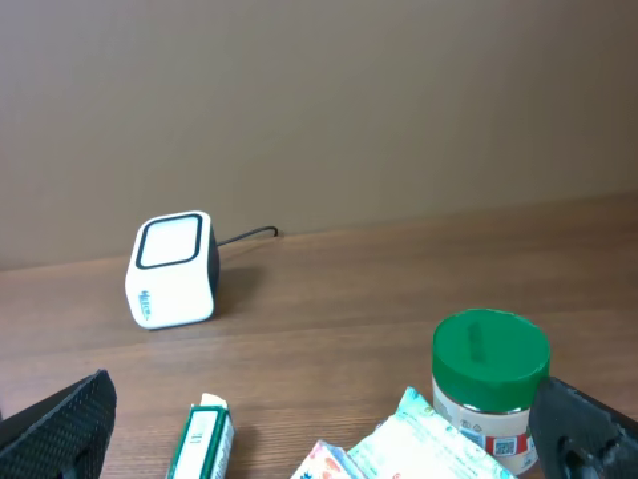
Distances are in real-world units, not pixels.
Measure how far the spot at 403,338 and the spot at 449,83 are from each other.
13.3 inches.
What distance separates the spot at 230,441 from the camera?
12.0 inches.
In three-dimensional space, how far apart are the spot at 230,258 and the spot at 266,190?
4.3 inches.
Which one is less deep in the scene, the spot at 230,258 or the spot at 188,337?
The spot at 188,337.
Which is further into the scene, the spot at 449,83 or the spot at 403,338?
The spot at 449,83.
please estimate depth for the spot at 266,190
24.4 inches.
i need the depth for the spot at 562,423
3.2 inches.
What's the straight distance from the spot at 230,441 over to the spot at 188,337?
6.5 inches.
